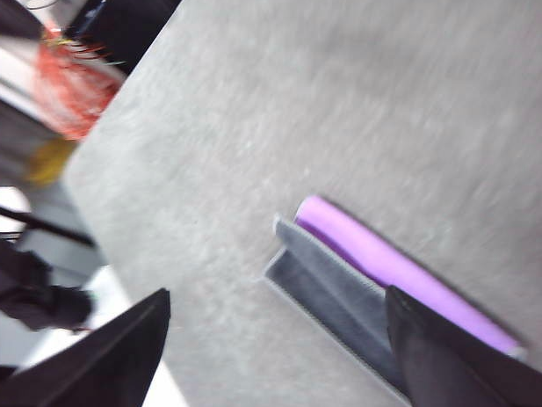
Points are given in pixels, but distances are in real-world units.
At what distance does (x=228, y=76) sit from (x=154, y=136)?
0.603ft

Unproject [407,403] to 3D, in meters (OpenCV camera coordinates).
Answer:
(0.113, 0.165, 0.329)

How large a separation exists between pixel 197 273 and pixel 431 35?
16.26 inches

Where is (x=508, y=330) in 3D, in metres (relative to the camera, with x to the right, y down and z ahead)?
(0.186, 0.099, 0.310)

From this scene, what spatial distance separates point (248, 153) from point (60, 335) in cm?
43.1

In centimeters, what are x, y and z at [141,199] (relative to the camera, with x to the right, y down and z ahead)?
(-22.1, -0.7, 68.5)

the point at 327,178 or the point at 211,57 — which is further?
the point at 211,57

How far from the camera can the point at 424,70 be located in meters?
0.449

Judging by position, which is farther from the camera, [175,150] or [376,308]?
[175,150]

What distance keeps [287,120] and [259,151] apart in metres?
0.058

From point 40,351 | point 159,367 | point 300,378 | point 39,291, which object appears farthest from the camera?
point 40,351

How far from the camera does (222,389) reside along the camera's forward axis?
441 millimetres

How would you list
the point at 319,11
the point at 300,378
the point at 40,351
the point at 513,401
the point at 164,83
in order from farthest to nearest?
the point at 164,83 > the point at 40,351 > the point at 319,11 > the point at 300,378 > the point at 513,401

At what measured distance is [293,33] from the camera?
2.013 ft

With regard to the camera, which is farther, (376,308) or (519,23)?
(519,23)

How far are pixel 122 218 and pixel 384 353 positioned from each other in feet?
1.666

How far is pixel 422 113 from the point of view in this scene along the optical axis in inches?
16.87

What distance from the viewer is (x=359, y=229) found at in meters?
0.402

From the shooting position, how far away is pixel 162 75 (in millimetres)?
818

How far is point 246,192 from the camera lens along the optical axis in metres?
0.543

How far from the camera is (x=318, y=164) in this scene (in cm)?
48.7

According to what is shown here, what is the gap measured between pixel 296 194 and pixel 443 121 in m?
0.181

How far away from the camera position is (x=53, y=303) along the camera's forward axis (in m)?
0.585
